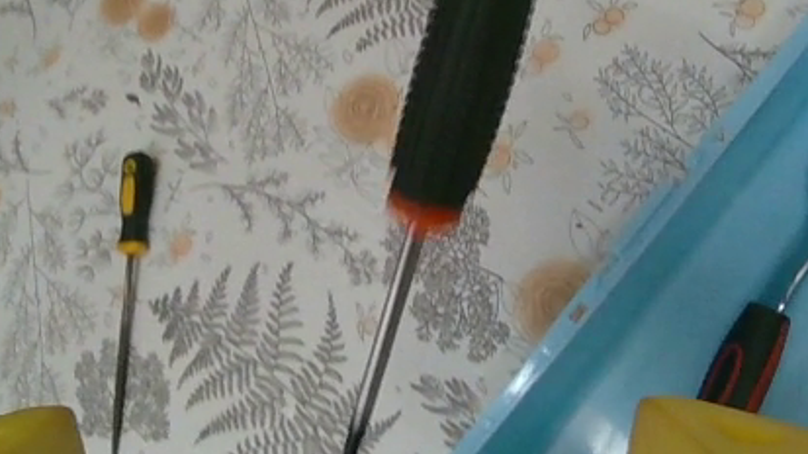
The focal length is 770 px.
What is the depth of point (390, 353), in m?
0.357
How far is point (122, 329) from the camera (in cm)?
42.5
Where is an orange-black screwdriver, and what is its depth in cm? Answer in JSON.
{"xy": [474, 36], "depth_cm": 9.6}
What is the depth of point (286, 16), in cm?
46.4
